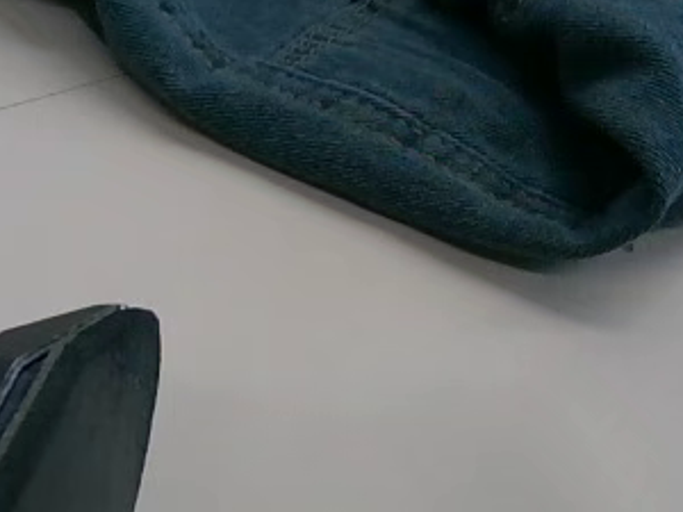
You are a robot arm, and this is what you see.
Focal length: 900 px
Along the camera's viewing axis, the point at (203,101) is 21 cm out.
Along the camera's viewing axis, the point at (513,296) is 18 cm out.
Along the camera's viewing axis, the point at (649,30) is 20 cm out.
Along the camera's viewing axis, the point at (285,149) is 20 cm out.
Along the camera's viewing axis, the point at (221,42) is 23 cm out.
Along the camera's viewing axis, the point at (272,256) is 19 cm out.
